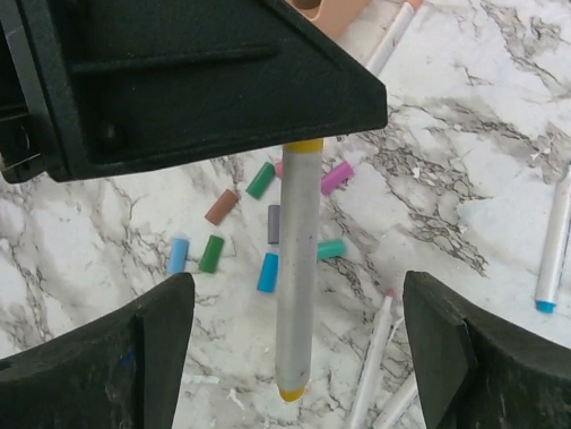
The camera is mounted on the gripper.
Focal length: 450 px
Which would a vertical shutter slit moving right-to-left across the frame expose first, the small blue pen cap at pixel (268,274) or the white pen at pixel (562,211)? The white pen
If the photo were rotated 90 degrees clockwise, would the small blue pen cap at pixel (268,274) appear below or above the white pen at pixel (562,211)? Above
